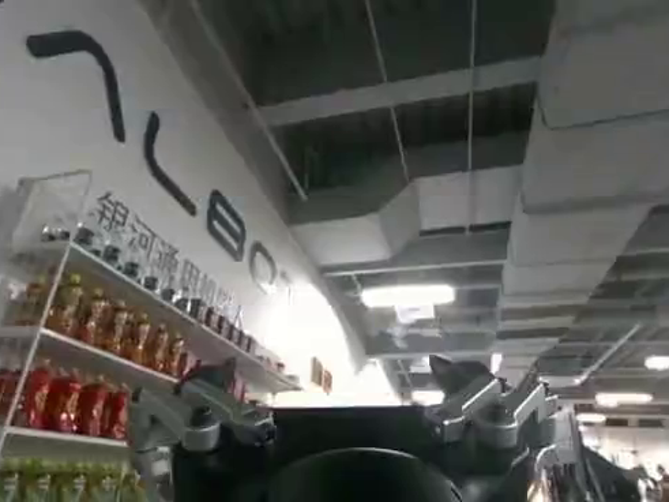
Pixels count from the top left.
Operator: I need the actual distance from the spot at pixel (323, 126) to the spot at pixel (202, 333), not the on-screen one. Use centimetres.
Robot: 100.4 cm
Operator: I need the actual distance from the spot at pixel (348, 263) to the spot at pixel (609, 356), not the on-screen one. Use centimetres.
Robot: 144.6 cm
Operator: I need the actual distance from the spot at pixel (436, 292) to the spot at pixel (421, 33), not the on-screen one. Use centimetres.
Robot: 128.5 cm
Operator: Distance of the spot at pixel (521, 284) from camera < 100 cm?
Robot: no
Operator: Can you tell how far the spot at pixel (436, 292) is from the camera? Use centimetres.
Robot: 217.1 cm
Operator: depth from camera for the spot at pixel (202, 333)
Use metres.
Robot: 0.811 m
